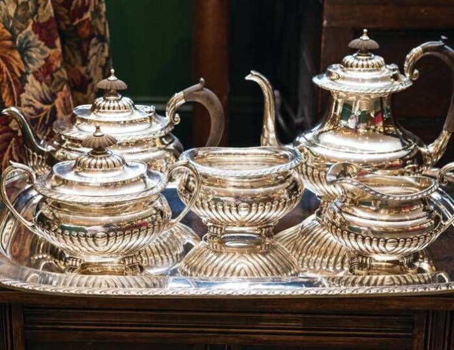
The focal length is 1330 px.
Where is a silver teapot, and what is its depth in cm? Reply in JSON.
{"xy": [121, 126], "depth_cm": 160.8}
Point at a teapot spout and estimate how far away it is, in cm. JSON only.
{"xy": [267, 110], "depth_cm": 168.2}
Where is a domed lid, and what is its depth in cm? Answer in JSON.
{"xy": [100, 176], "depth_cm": 141.0}
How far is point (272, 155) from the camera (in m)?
1.552
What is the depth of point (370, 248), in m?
1.443
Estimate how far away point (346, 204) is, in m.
1.460
